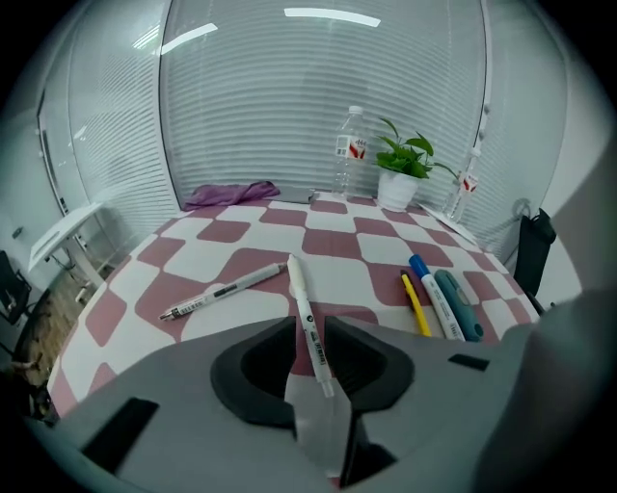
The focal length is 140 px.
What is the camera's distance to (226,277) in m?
0.151

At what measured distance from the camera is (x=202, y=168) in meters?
0.393

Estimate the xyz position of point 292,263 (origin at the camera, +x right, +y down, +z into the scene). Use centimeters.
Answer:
(-1.8, 2.0, 16.1)

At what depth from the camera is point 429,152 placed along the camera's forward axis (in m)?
0.238

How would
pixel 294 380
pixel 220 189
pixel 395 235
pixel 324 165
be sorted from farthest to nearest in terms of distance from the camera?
pixel 324 165
pixel 220 189
pixel 395 235
pixel 294 380

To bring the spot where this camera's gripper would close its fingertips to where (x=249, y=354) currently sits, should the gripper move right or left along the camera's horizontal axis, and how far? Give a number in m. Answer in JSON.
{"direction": "left", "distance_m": 0.035}

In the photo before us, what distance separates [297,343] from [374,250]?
0.166 metres

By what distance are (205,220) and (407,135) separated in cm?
57.1

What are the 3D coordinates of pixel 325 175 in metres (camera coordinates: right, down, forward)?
(0.050, -0.216, 0.419)

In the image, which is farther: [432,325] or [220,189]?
[220,189]

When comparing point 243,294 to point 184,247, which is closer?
point 243,294

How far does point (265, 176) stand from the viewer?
421 millimetres

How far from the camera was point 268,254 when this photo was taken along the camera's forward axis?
0.187m

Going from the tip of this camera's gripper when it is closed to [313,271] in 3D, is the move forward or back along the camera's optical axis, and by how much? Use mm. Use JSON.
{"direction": "forward", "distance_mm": 60}

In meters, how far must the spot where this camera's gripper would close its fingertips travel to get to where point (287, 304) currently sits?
0.036

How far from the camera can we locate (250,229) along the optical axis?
0.232m

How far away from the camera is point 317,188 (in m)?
0.441

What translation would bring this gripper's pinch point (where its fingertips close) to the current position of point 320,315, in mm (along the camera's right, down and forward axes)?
(3, 11, 16)

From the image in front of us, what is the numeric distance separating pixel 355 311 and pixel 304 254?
95mm

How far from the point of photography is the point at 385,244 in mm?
225

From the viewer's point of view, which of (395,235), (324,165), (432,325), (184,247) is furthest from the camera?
(324,165)

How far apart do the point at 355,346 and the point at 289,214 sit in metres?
0.256

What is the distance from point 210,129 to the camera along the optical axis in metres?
0.319

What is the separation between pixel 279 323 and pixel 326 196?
0.356 metres

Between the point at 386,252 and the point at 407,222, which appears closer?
the point at 386,252

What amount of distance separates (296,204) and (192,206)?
0.847 ft

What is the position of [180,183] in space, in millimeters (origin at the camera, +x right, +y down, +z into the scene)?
(-479, -235, 414)
